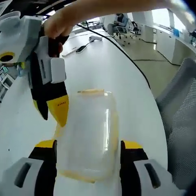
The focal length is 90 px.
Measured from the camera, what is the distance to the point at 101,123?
0.217 meters

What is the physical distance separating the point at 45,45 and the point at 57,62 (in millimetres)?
31

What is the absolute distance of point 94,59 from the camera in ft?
1.400

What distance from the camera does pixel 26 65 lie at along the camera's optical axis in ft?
0.370

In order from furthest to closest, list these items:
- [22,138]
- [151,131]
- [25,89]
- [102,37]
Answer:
1. [102,37]
2. [25,89]
3. [22,138]
4. [151,131]

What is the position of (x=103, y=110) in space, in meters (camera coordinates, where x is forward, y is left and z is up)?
(0.239, -0.016, -0.035)

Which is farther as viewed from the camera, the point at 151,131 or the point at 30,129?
the point at 30,129

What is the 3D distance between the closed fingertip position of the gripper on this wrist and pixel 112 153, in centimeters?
9.8

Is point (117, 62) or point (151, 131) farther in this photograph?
point (117, 62)

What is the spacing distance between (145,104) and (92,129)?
168mm

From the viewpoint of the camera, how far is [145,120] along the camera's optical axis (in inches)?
7.85

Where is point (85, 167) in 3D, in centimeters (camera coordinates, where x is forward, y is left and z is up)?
(15.0, 2.4, -16.1)

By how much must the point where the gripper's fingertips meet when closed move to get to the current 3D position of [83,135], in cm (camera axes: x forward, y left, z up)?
(8.2, 2.0, -3.9)

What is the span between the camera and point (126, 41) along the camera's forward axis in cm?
253.1

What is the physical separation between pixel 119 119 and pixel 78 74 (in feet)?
0.870

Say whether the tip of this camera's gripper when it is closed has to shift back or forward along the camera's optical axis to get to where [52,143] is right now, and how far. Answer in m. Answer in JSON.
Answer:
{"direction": "back", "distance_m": 0.043}

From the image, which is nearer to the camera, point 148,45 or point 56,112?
point 56,112

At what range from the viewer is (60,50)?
143mm

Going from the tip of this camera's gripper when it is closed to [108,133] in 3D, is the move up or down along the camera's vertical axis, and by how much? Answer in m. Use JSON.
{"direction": "down", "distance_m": 0.031}

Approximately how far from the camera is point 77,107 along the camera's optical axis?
260mm

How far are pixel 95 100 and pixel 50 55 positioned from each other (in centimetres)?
18.0

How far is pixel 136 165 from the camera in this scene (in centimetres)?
5.1

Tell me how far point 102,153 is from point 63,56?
657 mm

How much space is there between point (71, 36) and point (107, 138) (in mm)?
1635

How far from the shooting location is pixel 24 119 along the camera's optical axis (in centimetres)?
26.9

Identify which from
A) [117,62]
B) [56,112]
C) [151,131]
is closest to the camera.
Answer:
[56,112]

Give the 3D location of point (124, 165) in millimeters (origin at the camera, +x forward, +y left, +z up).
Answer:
(59, -27, -63)
